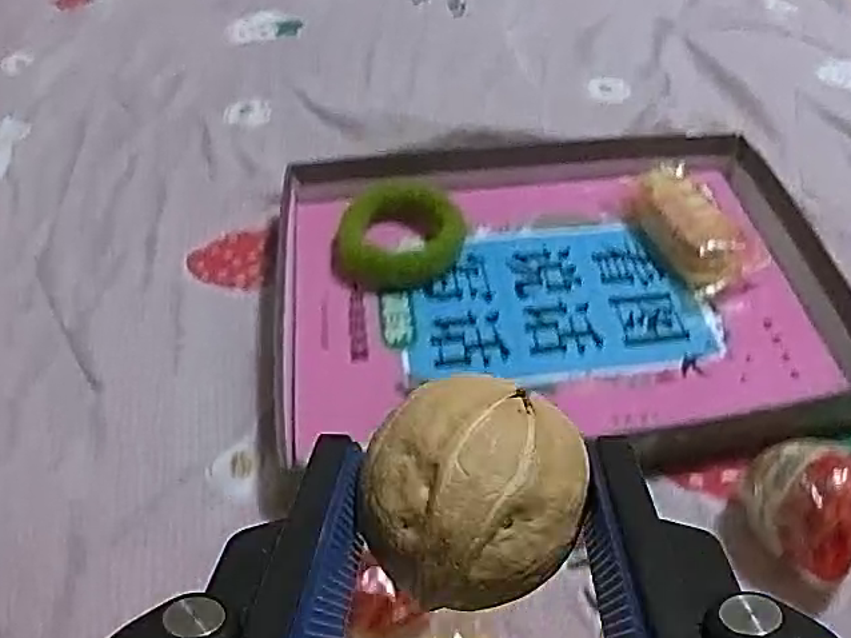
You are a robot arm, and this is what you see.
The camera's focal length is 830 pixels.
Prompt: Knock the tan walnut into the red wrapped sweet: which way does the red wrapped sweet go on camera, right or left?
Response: Right.

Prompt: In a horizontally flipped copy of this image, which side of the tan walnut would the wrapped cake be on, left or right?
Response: Left.

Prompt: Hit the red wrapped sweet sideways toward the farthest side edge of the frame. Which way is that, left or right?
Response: Left.

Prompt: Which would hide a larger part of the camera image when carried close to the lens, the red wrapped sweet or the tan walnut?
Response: The red wrapped sweet.

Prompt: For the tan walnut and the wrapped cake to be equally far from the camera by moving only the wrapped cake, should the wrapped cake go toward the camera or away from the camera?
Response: Toward the camera.

